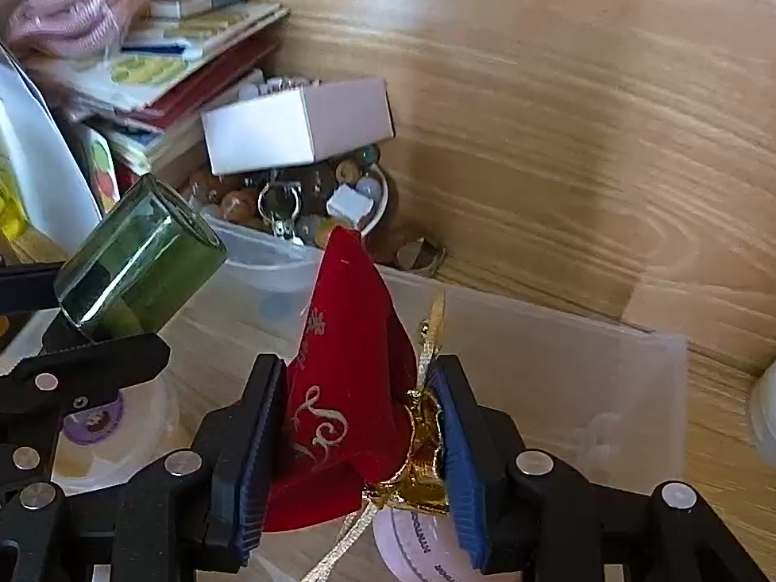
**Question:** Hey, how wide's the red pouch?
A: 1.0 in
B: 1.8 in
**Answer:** A

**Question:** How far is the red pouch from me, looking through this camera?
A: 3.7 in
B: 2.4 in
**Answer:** A

